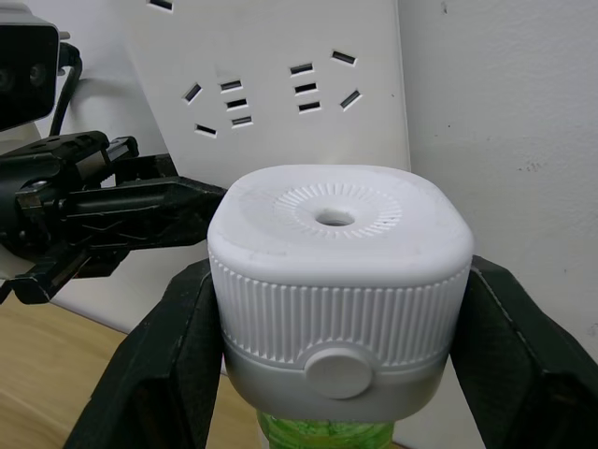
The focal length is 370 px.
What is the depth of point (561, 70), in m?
0.151
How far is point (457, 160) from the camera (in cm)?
18.8
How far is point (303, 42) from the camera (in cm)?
10.6
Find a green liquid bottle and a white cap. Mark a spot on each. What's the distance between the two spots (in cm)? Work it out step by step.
Green liquid bottle: pixel (285, 434), depth: about 8.8 cm
White cap: pixel (341, 262), depth: about 6.5 cm
Gap in the image plane: about 4.5 cm
Depth gap = 8.8 - 6.5 = 2.3 cm
Total distance = sqrt(gap in the image plane^2 + depth gap^2) = sqrt(4.5^2 + 2.3^2) = 5.1 cm
